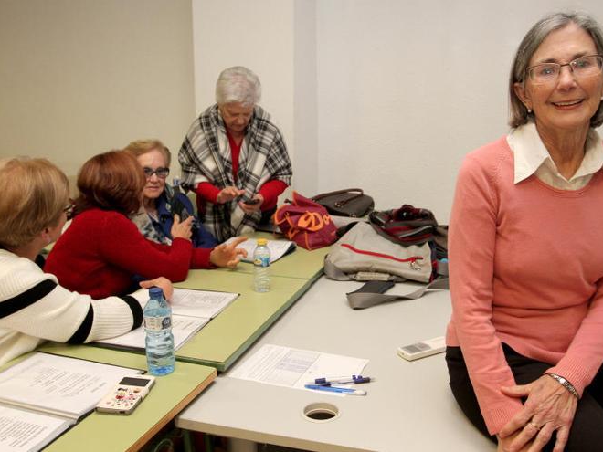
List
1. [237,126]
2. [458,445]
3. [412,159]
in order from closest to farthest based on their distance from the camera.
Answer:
[458,445] → [237,126] → [412,159]

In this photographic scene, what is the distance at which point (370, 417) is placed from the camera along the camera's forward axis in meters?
1.36

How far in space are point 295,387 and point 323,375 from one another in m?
0.10

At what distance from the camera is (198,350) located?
162cm

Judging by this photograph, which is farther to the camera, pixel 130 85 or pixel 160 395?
pixel 130 85

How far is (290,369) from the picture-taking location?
160 centimetres

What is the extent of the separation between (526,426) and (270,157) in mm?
2111

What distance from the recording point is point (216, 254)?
237 cm

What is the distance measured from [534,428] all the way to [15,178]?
4.70ft

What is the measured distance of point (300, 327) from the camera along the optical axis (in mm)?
1898

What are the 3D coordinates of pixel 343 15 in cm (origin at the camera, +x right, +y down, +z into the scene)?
(28, -136, 355)

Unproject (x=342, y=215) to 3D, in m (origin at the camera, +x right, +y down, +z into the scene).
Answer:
(0.23, -0.06, 3.13)

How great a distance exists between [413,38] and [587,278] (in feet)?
8.03

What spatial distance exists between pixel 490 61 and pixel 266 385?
8.62 ft

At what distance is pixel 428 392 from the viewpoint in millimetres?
1470

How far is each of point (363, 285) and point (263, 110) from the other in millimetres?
1272

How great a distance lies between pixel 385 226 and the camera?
2465 mm

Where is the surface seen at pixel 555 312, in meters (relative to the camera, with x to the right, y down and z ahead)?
(0.65, 0.22, 1.38)

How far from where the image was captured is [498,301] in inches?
54.9

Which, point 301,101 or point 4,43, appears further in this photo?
point 4,43

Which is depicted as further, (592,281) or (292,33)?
(292,33)

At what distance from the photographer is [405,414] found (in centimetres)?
137

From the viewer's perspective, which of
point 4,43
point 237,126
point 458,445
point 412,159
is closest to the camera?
point 458,445
